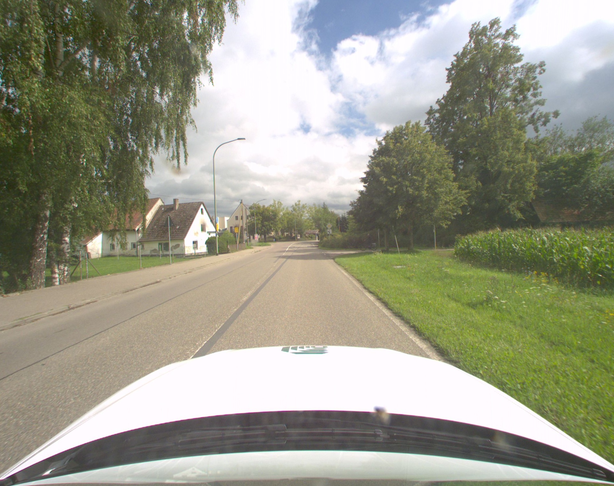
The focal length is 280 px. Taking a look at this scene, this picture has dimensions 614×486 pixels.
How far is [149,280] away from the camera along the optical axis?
34.1 feet

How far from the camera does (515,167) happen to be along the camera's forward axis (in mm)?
24380

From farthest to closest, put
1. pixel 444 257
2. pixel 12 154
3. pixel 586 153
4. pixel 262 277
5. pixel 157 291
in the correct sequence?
pixel 586 153 > pixel 444 257 > pixel 262 277 > pixel 157 291 > pixel 12 154

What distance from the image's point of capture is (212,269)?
48.7 feet

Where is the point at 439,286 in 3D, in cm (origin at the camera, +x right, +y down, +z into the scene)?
(367, 119, 795)

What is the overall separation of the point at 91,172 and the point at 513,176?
2834cm

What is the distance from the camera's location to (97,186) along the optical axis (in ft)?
31.4

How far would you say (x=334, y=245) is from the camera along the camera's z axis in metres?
36.8

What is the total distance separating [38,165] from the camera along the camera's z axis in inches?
282

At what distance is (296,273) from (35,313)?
28.1 ft

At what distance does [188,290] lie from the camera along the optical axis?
8.75 metres

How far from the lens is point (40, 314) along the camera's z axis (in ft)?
19.0

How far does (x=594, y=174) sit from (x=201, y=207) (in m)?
44.2

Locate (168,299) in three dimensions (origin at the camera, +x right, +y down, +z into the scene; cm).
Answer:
(-366, 147, 740)

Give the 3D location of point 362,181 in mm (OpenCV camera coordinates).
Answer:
(4467, -4875, 22922)

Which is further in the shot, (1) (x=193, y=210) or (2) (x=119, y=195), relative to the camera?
(1) (x=193, y=210)

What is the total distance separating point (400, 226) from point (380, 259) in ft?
17.8

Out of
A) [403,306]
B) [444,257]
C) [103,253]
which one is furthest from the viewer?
[103,253]

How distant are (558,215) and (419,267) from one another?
25.1 meters

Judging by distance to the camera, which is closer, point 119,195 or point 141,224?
point 119,195

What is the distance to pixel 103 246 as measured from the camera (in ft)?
127

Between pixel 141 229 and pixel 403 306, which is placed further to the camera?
pixel 141 229

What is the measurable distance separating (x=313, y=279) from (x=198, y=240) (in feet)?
106
